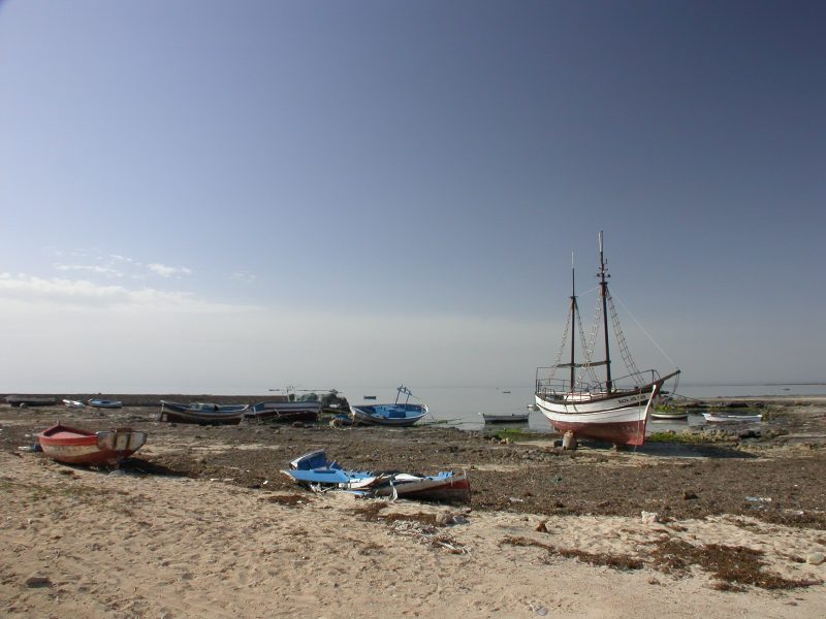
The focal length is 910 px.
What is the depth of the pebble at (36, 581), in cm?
782.7
